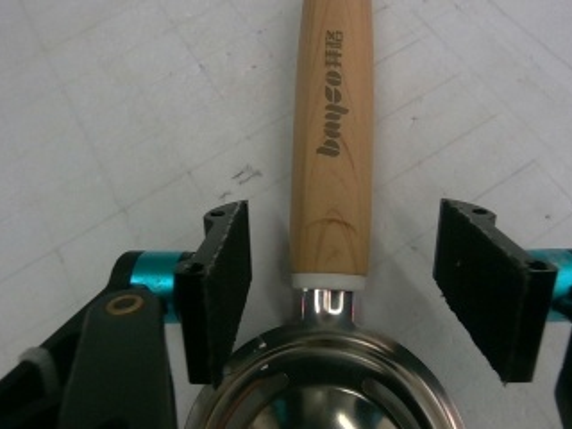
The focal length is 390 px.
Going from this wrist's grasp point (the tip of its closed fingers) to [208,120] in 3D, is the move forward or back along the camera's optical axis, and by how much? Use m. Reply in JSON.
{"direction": "forward", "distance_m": 0.025}

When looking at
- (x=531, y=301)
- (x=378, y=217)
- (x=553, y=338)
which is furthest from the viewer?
(x=378, y=217)

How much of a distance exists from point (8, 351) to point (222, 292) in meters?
0.087

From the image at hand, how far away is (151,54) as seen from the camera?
0.149 m

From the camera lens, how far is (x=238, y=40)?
0.482 feet

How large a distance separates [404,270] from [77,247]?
0.337 ft

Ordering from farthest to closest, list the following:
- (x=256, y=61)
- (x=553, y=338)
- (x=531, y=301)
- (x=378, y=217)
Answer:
(x=256, y=61) → (x=378, y=217) → (x=553, y=338) → (x=531, y=301)

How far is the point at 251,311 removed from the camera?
0.115 metres

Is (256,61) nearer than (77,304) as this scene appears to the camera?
No

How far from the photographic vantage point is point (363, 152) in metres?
0.107

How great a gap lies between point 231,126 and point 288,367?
0.081 m

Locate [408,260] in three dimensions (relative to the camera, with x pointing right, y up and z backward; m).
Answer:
(0.037, -0.014, -0.114)

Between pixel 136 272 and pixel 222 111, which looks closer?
pixel 136 272

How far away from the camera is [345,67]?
110mm

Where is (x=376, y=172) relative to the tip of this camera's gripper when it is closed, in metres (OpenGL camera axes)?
(0.015, 0.020, -0.012)

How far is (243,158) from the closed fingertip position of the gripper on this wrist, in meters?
0.042

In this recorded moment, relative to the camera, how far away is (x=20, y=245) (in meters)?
0.129

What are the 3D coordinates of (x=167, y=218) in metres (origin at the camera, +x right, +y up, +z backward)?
(-0.038, -0.001, -0.127)

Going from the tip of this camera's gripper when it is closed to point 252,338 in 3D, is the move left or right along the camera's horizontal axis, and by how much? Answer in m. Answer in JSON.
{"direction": "left", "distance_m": 0.023}

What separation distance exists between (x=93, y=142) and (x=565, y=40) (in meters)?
0.171

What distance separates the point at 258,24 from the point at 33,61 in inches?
3.48

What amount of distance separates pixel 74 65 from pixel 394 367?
0.154m

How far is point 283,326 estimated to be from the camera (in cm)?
10.4

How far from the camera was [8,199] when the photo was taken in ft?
0.444

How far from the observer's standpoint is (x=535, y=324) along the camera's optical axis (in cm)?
6.2

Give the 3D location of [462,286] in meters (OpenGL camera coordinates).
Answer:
(0.037, -0.015, -0.080)

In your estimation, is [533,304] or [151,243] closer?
[533,304]
